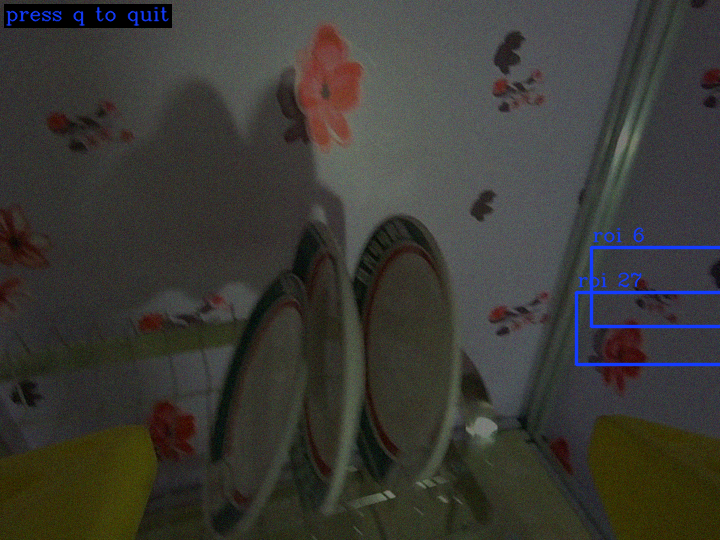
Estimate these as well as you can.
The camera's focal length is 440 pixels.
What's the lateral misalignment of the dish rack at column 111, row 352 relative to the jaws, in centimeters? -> The side-to-side move that centers the gripper on the dish rack at column 111, row 352 is 23.2 cm left.
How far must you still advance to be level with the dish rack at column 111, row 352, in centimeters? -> The approach depth from the fingertips to the dish rack at column 111, row 352 is about 26.0 cm.
